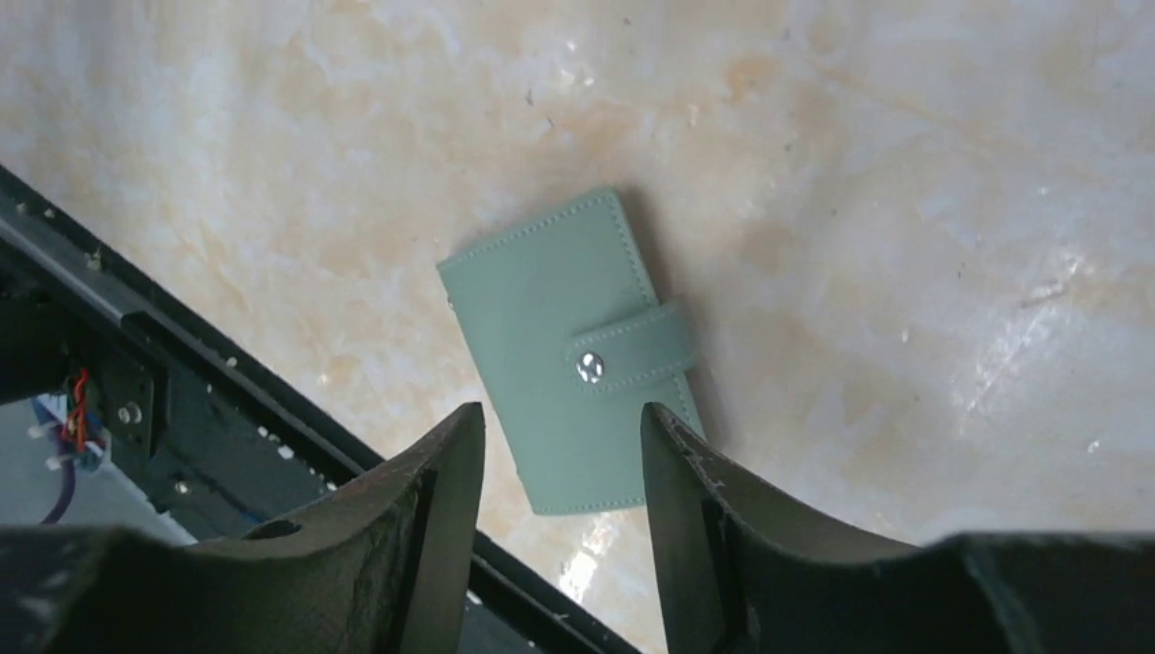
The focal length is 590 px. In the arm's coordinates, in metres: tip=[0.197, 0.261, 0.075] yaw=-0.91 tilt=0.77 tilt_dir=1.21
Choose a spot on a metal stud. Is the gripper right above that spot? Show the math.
Metal stud: pixel (589, 365)
Where the gripper would land: (630, 365)
Error right in the image ≈ -0.015 m
Error up in the image ≈ -0.002 m
Image right, in the arm's axes = (cos(yaw), sin(yaw)) = (cos(-0.91), sin(-0.91)) = (0.614, -0.790)
Image up, in the arm's axes = (-sin(yaw), cos(yaw)) = (0.790, 0.614)
Move = error right × image right + error up × image up = -0.015 × (0.614, -0.790) + (-0.002) × (0.790, 0.614) = (-0.011, 0.011) m
Goal = tip + move = (0.197, 0.261) + (-0.011, 0.011) = (0.186, 0.272) m
Distance to move = √((-0.011)² + 0.011²) = 0.016 m
Lined up (within 0.02 m)? 0.016 < 0.02, so yes
